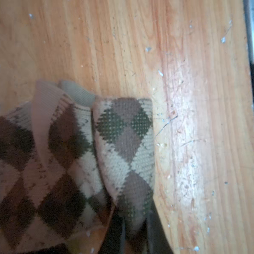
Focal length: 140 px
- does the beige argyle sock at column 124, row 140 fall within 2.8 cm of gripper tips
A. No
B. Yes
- A
